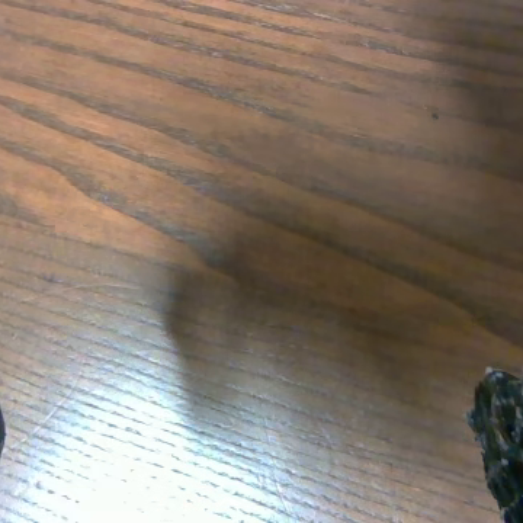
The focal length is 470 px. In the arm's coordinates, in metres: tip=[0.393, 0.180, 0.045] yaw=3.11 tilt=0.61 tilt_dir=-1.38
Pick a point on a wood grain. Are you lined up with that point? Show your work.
Wood grain: pixel (211, 218)
Going straight down, the gripper lands at: (250, 400)
Gap right in the image ≈ -0.012 m
Gap up in the image ≈ 0.057 m
Image right, in the arm's axes = (cos(yaw), sin(yaw)) = (cos(3.11), sin(3.11)) = (-1.000, 0.032)
Image up, in the arm's axes = (-sin(yaw), cos(yaw)) = (-0.032, -1.000)
Move = gap right × image right + gap up × image up = -0.012 × (-1.000, 0.032) + 0.057 × (-0.032, -1.000) = (0.010, -0.057) m
New position = tip + move = (0.393, 0.180) + (0.010, -0.057) = (0.403, 0.123) m
Distance to move = √(0.010² + (-0.057)²) = 0.058 m
Lined up (within 0.02 m)? 0.058 ≥ 0.02, so no
